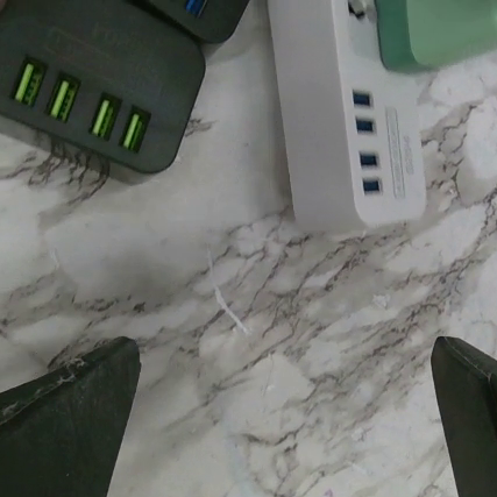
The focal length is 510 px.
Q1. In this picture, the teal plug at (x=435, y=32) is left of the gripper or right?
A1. Right

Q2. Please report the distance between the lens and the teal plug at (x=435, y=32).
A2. Approximately 17.0 cm

